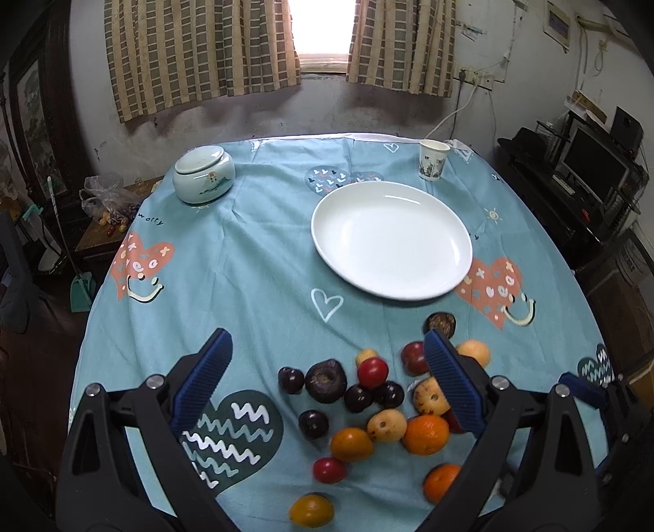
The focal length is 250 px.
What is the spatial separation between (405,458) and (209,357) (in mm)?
234

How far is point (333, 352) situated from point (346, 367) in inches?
0.91

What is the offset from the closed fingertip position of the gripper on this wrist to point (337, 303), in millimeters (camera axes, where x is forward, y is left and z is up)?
(189, -13, -21)

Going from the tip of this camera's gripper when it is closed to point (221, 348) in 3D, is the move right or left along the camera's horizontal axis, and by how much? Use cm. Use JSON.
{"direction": "left", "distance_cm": 4.7}

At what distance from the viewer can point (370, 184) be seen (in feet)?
1.462

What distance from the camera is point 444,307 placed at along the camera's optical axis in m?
0.313

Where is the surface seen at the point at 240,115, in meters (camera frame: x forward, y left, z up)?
(0.959, 0.393, 0.652)

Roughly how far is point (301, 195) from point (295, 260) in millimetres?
164

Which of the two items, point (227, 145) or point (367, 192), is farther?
point (227, 145)

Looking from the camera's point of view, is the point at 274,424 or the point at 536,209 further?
the point at 536,209

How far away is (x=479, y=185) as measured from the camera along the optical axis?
1.654 ft

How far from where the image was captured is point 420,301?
0.320m

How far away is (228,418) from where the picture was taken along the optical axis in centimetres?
21.3

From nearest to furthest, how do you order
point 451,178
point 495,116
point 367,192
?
point 367,192 < point 451,178 < point 495,116

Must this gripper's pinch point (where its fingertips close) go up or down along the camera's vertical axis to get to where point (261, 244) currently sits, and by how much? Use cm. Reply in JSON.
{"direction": "up", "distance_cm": 5.7}

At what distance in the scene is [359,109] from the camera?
99.4cm

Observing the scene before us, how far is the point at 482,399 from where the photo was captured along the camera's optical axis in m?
0.062

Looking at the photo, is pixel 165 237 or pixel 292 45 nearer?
pixel 165 237

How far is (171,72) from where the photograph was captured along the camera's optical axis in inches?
27.15

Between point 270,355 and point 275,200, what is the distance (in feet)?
0.958

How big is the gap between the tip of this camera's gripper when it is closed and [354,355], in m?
0.165

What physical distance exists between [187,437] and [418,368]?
0.867 ft

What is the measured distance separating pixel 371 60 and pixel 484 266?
2.883 ft

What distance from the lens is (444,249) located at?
0.377 m

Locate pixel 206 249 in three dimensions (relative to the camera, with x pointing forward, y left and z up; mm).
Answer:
(374, 195, 16)

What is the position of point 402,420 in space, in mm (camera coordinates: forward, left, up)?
(199, -73, -156)

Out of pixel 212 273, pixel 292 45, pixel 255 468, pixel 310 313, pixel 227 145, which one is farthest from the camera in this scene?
pixel 292 45
